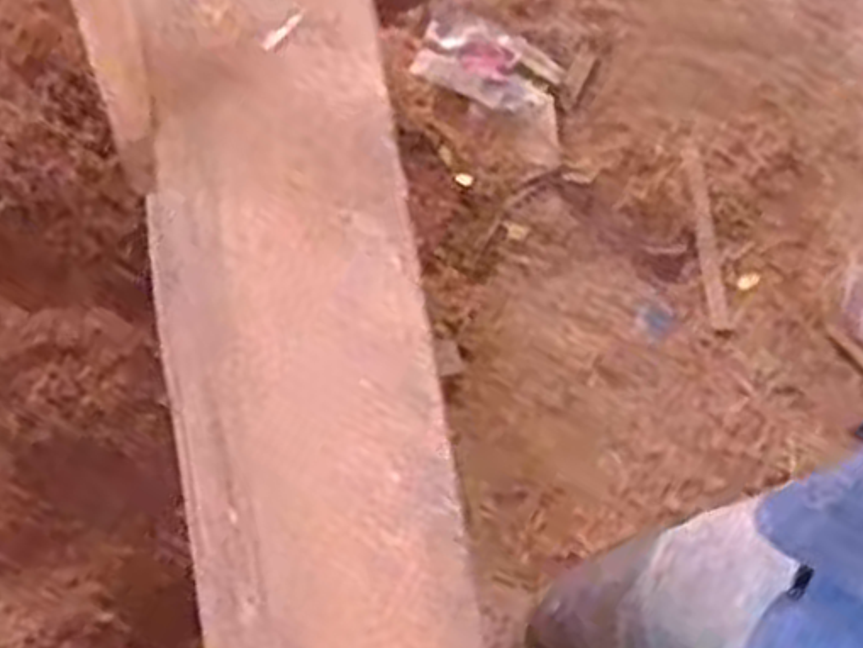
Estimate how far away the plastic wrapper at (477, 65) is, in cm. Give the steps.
Opposite edges: (421, 36), (553, 96)
Physical size ~ 17.7 cm
Apparent size = sqrt((553 - 421)**2 + (96 - 36)**2) = 145 px
Focal length ~ 1280 px
Depth = focal length * physical size / apparent size = 1280 * 17.7 / 145 = 156.2 cm
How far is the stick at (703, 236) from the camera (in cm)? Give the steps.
Opposite edges: (688, 138), (721, 333)
Physical size ~ 23.5 cm
Apparent size = sqrt((721 - 688)**2 + (333 - 138)**2) = 198 px
Depth = focal length * physical size / apparent size = 1280 * 23.5 / 198 = 151.9 cm
